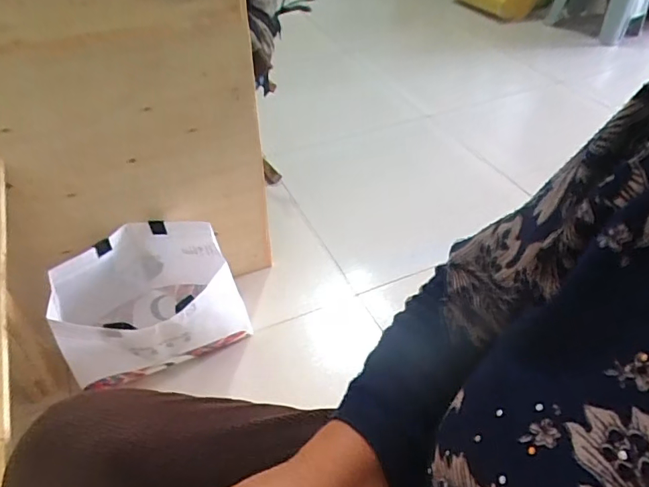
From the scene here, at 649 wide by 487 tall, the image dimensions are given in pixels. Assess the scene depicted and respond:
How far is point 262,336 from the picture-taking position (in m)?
1.059

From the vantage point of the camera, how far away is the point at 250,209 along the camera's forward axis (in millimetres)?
1087

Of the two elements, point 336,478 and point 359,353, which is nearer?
point 336,478

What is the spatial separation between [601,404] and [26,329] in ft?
3.037

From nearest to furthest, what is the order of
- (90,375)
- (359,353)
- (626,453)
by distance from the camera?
(626,453)
(90,375)
(359,353)

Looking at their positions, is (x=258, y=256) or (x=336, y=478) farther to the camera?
(x=258, y=256)

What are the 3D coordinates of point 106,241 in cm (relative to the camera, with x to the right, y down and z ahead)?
(-41.4, -0.3, 93.3)

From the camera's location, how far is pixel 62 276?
872mm

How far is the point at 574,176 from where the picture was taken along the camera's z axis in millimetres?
252

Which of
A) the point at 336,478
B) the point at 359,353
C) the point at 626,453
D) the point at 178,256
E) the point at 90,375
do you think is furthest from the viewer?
the point at 359,353

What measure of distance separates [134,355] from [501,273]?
0.734 m

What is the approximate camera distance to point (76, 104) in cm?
80.1

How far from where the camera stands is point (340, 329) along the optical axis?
3.653 feet

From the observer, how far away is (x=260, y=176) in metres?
1.068

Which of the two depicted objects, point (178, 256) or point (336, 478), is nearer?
point (336, 478)

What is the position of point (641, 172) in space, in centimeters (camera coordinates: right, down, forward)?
(13.8, -3.1, 21.4)

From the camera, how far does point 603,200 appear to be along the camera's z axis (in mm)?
225

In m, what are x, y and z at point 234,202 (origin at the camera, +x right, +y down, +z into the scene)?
(-0.191, -0.088, 1.049)

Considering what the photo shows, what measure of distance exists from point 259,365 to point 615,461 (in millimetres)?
936

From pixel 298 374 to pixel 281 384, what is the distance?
0.140ft

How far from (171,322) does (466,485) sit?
66.0 centimetres

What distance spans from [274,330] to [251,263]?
183 millimetres

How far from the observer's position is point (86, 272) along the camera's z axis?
2.997ft
